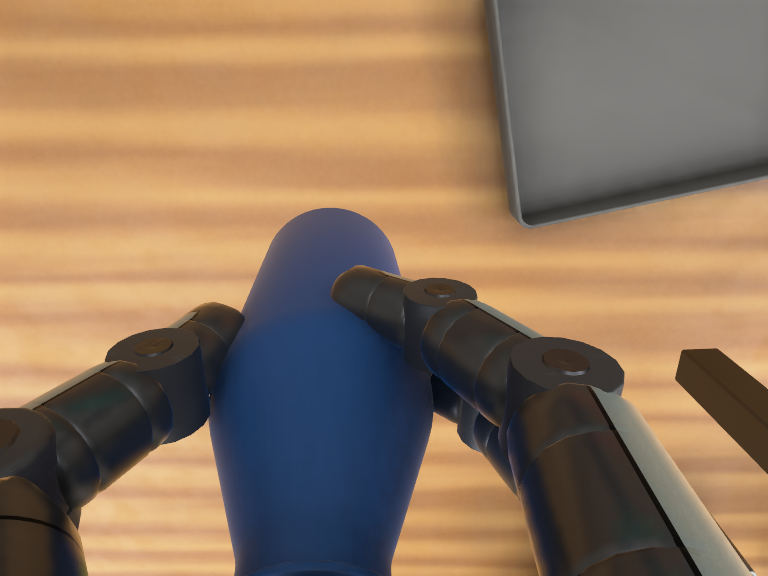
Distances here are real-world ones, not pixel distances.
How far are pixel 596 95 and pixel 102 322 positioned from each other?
1.351 ft

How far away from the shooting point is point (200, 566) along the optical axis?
20.08 inches

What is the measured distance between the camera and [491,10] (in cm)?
28.5

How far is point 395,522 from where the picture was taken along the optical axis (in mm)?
87

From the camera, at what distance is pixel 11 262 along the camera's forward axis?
373 mm

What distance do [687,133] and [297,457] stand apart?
1.193 ft

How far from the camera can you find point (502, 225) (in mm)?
363

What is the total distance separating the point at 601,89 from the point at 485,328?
301mm

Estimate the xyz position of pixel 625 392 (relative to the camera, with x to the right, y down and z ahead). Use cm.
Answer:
(21.3, 9.2, 42.4)

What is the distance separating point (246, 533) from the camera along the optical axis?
79mm

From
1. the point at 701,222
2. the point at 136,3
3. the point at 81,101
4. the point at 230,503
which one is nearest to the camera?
the point at 230,503

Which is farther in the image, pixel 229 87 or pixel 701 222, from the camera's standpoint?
pixel 701 222

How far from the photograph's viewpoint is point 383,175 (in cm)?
34.8

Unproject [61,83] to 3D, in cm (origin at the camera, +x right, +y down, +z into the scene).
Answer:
(-21.6, -13.7, 32.2)

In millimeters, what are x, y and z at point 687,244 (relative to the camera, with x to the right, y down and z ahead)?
(233, -33, 369)

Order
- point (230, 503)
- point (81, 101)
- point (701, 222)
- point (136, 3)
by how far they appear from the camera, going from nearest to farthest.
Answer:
point (230, 503) < point (136, 3) < point (81, 101) < point (701, 222)

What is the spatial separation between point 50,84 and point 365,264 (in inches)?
12.20

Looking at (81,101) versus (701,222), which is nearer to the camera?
(81,101)

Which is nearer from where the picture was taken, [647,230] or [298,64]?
[298,64]

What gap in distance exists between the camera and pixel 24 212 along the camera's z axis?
0.357 metres

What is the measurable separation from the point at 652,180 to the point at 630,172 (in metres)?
0.018

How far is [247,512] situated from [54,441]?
33 millimetres

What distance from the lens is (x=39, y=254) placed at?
0.370 metres
